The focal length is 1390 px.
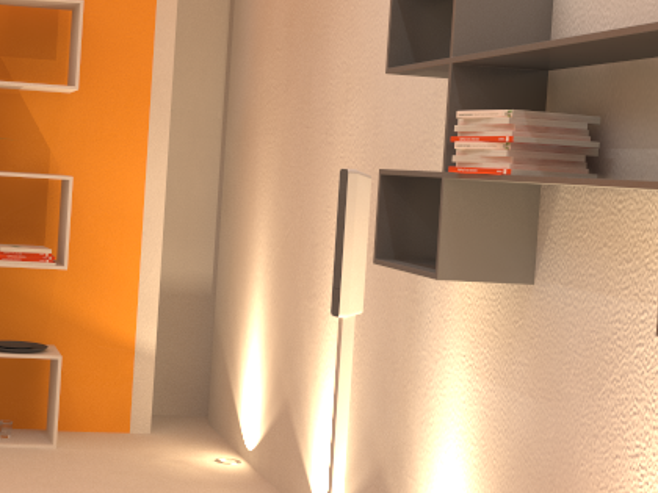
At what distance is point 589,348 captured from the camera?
3228 millimetres

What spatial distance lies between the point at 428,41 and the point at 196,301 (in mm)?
3530

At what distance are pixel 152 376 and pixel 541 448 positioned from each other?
3.47 meters

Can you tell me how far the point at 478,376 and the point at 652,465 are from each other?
904mm

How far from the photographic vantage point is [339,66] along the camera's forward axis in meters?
5.16

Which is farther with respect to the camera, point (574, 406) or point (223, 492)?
point (223, 492)

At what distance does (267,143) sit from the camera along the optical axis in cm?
615

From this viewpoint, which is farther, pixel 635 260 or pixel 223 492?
pixel 223 492

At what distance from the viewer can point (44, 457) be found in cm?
592

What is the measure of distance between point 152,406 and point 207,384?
1.01 feet

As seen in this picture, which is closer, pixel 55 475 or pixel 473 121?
pixel 473 121

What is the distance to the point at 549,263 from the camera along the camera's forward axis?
344 centimetres

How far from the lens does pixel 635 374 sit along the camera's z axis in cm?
303

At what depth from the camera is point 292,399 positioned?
5559 millimetres

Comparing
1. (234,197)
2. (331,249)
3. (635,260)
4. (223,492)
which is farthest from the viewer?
(234,197)

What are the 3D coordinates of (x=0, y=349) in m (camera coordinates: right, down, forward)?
(-1.45, 0.46, 6.05)

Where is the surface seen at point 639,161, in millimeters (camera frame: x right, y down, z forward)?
(655, -182, 3048)

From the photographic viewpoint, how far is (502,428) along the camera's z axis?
3.66m

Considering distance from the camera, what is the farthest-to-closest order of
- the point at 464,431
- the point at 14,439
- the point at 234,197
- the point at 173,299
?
the point at 173,299 > the point at 234,197 > the point at 14,439 > the point at 464,431

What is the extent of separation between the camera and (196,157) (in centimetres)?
713

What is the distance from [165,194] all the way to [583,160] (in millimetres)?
3691

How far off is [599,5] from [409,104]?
123 cm

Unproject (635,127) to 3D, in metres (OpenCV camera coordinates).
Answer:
(0.65, -0.26, 3.07)
